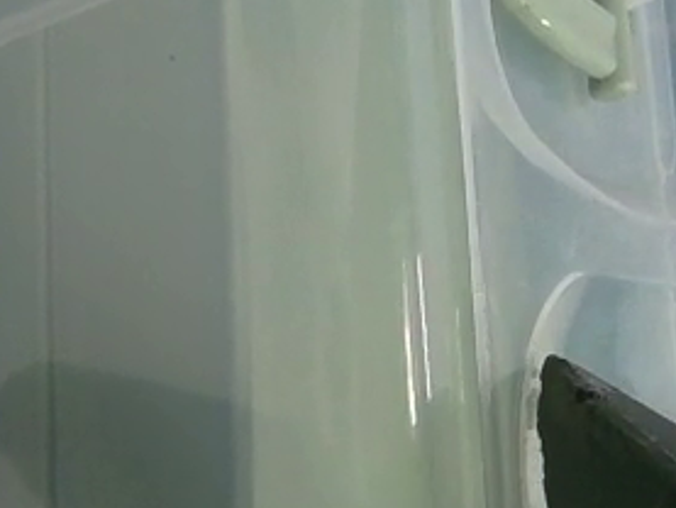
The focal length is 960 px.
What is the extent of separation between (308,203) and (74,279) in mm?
42

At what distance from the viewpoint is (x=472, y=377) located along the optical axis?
0.14m

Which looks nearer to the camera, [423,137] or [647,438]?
[647,438]

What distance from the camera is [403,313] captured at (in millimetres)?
134

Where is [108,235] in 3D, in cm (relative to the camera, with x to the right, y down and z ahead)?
(-3.6, -0.3, 14.8)

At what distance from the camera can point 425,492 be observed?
0.435ft

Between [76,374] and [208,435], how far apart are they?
2.7cm

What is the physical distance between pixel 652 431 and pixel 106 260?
3.25 inches

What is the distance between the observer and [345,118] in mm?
138

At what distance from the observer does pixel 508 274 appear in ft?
0.48

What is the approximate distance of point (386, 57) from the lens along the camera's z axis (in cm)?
13.9

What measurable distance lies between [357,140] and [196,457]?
0.05 metres

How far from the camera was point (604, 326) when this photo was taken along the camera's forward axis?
17.0 cm

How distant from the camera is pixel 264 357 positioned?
0.440ft

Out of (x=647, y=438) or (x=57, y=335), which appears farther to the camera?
(x=57, y=335)

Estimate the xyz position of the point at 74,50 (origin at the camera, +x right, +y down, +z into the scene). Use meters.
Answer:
(-0.044, -0.034, 0.156)

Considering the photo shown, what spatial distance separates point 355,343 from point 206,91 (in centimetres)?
4.3

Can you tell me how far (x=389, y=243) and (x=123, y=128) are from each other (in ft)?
0.15

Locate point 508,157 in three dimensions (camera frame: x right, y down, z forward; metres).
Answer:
(0.026, -0.015, 0.150)

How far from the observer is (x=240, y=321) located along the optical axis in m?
0.14
